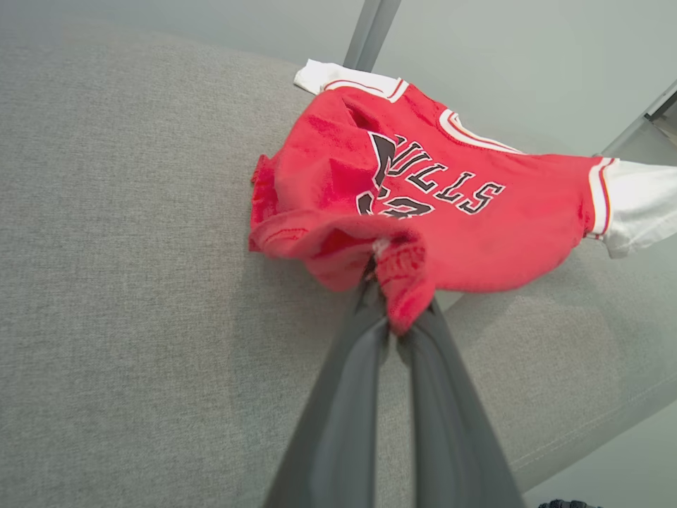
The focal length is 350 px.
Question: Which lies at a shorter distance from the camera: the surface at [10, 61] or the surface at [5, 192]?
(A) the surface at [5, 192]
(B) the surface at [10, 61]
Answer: A

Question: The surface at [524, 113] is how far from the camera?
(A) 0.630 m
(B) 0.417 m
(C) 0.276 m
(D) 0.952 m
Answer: D

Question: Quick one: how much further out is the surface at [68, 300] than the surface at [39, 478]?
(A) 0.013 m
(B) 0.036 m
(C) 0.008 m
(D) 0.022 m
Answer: B

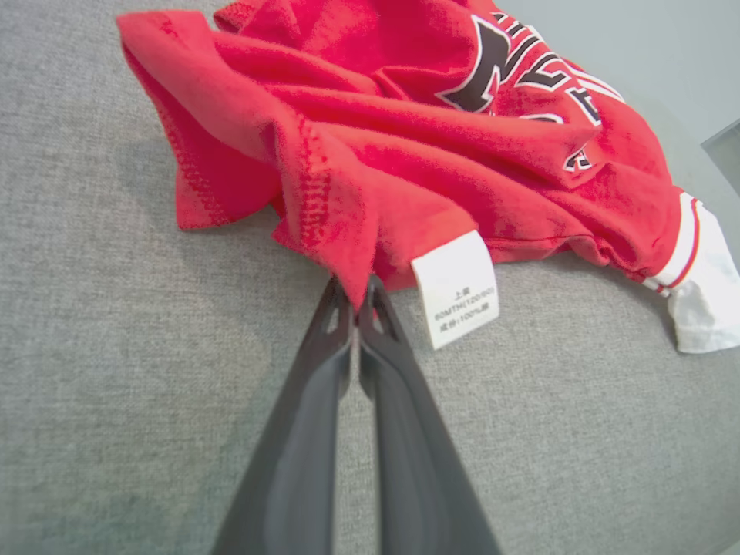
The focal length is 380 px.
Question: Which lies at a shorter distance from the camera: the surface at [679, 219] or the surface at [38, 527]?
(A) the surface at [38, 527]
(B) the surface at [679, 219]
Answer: A

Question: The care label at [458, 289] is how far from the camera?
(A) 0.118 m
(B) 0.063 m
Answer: A

